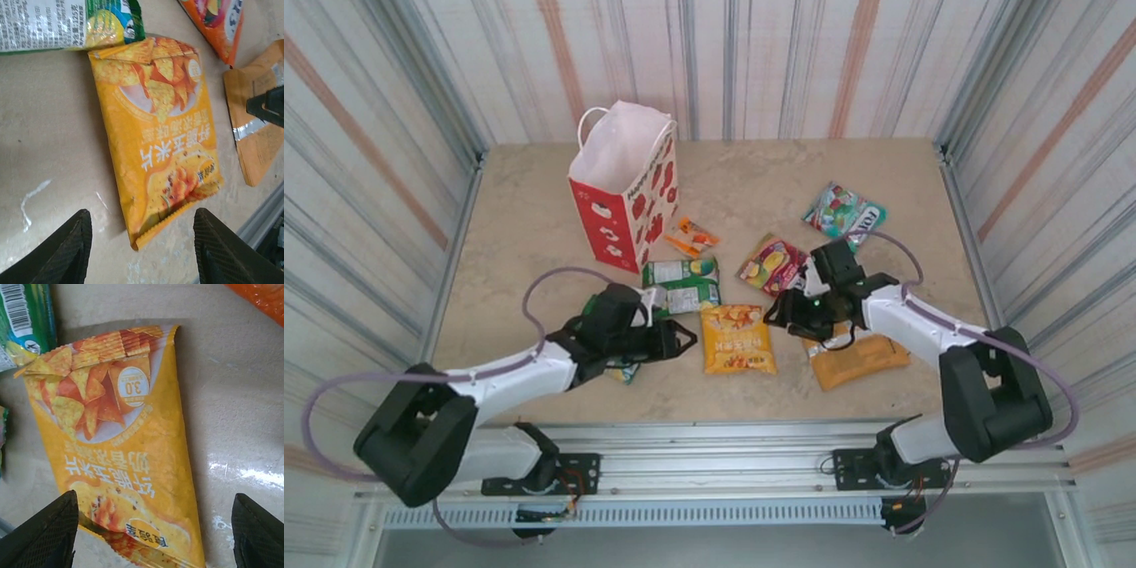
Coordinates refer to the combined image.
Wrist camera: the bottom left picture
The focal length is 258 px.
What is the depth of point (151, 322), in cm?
13.6
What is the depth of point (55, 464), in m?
0.205
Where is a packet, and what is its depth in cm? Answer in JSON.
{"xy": [123, 453], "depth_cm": 14.5}
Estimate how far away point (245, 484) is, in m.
0.130
